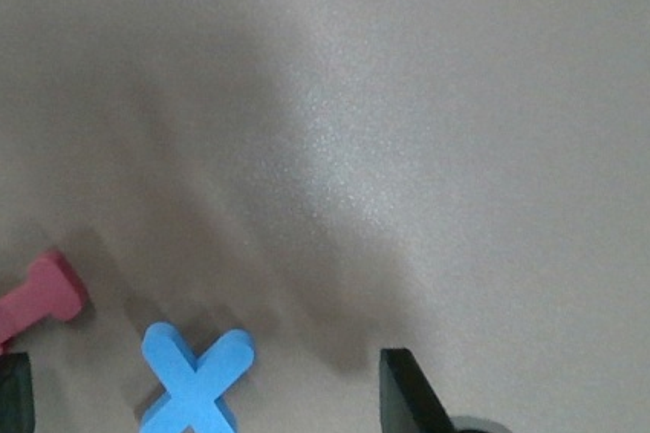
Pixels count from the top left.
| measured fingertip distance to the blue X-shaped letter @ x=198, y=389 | 13 mm |
